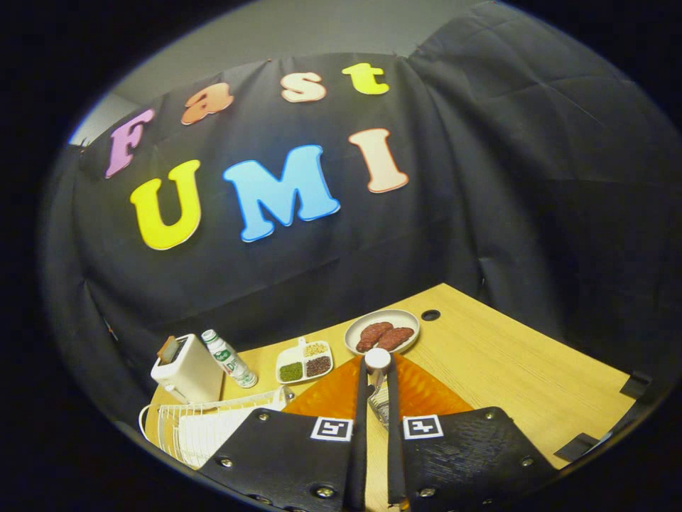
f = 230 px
> how far away is the spot at [531, 323] from the camera in this shot
A) 63.9 centimeters B) 110.5 centimeters C) 330.4 centimeters D) 191.1 centimeters
A
> what is distance between the orange plate seen at [432, 395] and the spot at [534, 185]
A) 14.8 centimeters B) 26.4 centimeters C) 47.3 centimeters D) 84.4 centimeters
D
> Can you tell how far the spot at [425, 249] is from the camera?
A) 184.3 centimeters B) 43.2 centimeters C) 89.2 centimeters D) 380.8 centimeters
C
